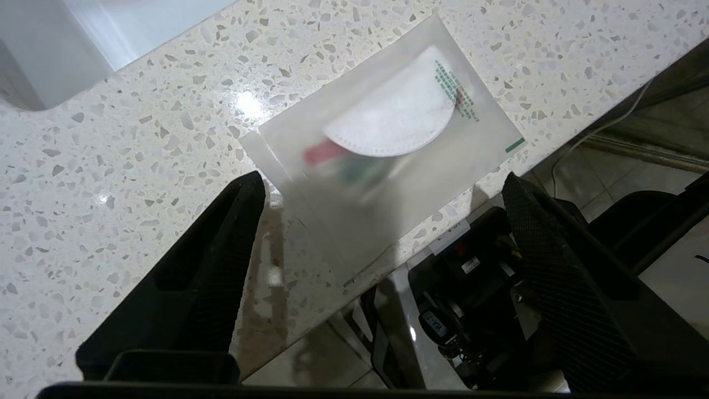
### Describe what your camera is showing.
My black gripper fingers are open above a speckled pale counter where a translucent packet holding a white, rounded item lies near the edge, with a tiled floor and dark equipment below.

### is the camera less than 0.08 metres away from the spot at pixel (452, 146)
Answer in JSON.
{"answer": false}

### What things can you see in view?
I can see a translucent packet with a white folded item in it, a speckled countertop, part of a clear plastic object, my black gripper fingers, a cable and some dark equipment below the counter.

